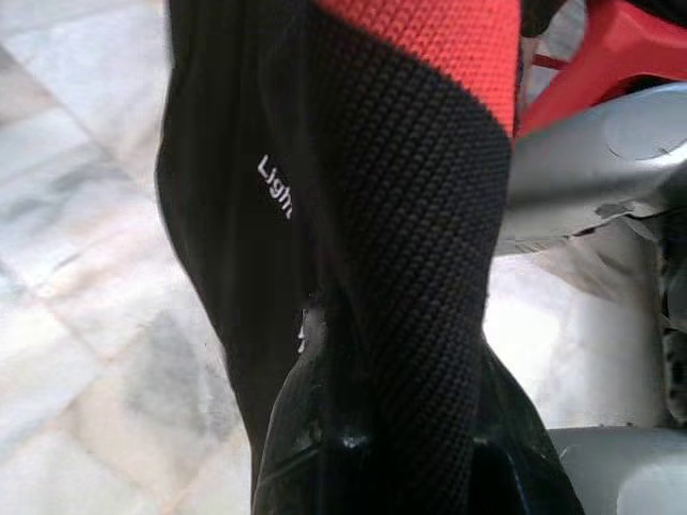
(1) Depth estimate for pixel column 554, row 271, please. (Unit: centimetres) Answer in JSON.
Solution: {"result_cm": 115.1}
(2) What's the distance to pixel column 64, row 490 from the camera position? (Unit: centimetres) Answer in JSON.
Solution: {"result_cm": 69.2}
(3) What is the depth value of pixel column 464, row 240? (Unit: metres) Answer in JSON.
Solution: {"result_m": 0.055}
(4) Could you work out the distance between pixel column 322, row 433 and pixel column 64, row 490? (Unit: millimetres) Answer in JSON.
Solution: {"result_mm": 848}
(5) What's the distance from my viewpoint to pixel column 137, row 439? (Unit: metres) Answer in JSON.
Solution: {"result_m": 0.729}
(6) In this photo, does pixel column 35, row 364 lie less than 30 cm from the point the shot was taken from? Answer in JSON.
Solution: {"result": false}
